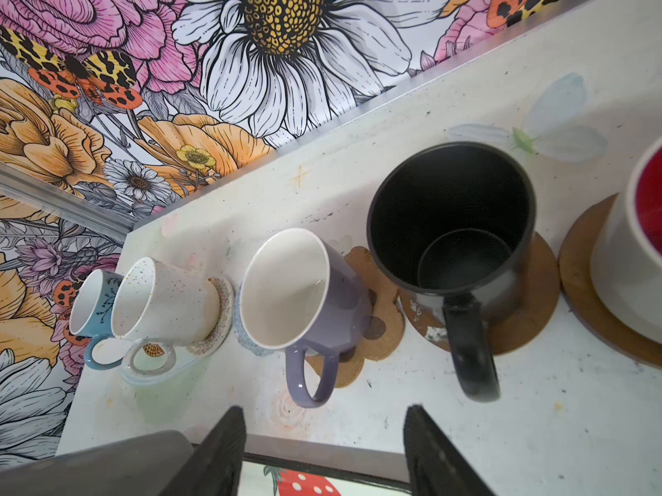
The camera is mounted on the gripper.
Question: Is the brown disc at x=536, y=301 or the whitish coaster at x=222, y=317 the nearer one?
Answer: the brown disc

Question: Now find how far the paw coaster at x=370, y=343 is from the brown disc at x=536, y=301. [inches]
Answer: 4.9 in

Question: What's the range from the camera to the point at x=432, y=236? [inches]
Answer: 9.0 in

